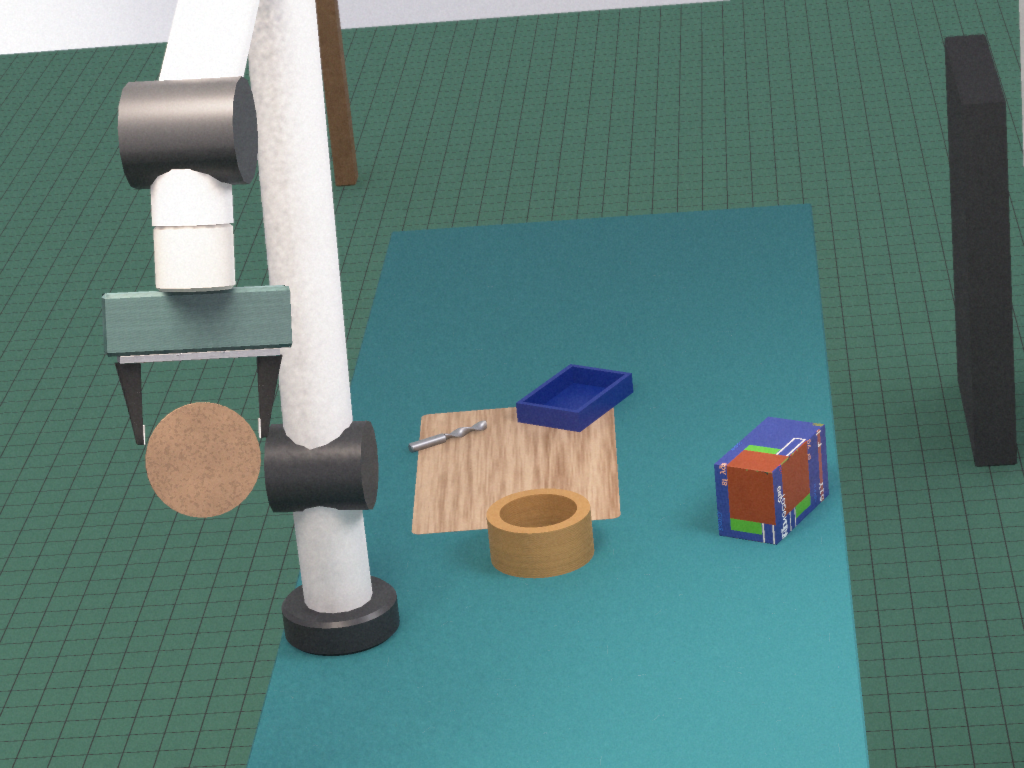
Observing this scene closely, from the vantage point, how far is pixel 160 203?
2.32m

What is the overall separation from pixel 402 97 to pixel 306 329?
4.40m

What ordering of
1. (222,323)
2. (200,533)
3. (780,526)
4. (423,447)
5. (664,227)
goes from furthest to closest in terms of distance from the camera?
(200,533) > (664,227) > (423,447) > (780,526) > (222,323)

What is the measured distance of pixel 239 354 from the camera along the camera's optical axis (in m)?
2.35

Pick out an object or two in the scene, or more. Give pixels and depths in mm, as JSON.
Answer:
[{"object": "coaster", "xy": [203, 459], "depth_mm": 2360}, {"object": "box", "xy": [771, 480], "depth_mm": 2912}]

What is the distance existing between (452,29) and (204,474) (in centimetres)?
530.6

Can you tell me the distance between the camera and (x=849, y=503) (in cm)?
482.0

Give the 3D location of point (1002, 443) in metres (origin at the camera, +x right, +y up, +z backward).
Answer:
(0.789, -0.096, -4.880)

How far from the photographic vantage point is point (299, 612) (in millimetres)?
2820

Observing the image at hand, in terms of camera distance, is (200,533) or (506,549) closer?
(506,549)

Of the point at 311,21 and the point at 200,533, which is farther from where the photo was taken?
the point at 200,533

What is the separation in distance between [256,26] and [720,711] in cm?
72.4

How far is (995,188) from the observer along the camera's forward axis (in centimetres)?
471.4

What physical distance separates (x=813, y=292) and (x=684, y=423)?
391 mm

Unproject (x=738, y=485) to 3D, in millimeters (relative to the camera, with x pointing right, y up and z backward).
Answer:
(219, -98, -2934)

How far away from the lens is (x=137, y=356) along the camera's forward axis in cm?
233.3

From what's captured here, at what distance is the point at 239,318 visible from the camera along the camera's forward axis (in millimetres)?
2347

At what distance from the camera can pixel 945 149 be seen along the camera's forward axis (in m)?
6.38
